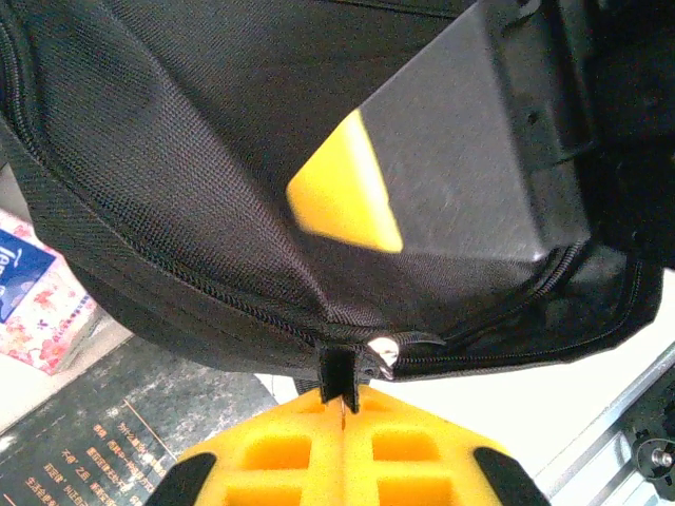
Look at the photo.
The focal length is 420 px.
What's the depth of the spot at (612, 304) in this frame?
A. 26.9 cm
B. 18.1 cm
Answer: B
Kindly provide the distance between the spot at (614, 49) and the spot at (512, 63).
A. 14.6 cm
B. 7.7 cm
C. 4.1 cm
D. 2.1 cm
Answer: D
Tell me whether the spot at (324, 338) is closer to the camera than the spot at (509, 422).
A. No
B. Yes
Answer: B
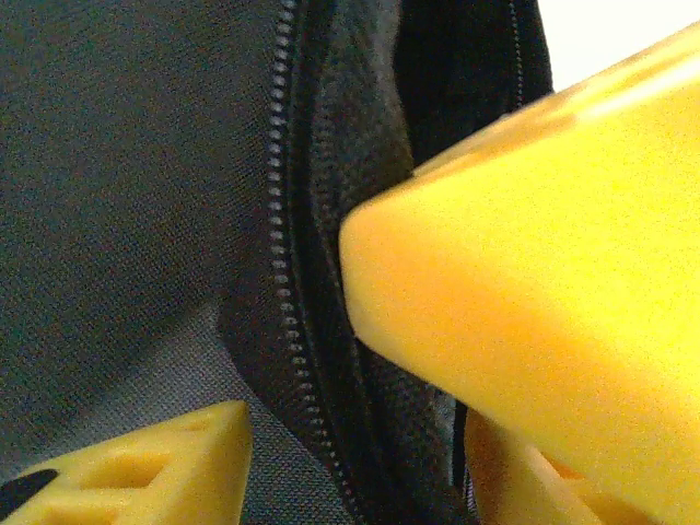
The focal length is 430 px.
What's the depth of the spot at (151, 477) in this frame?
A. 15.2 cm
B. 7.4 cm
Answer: B
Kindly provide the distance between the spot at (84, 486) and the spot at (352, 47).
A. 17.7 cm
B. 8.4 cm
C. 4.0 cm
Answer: B
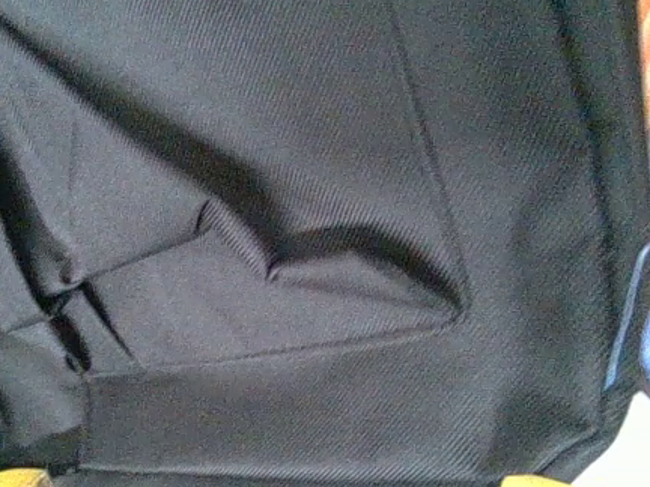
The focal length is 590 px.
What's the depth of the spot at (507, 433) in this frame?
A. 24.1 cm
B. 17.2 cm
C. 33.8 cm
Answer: B
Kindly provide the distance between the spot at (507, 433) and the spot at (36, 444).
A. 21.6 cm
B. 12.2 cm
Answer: A
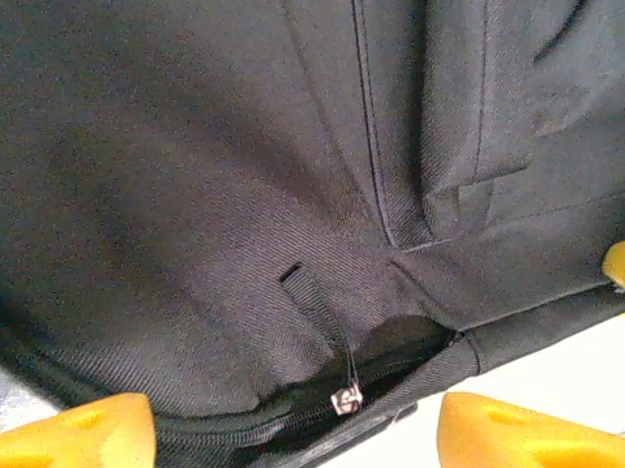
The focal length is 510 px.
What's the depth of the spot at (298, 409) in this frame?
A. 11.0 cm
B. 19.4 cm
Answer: B
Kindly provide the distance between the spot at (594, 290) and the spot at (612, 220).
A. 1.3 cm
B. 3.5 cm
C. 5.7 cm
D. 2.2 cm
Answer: B
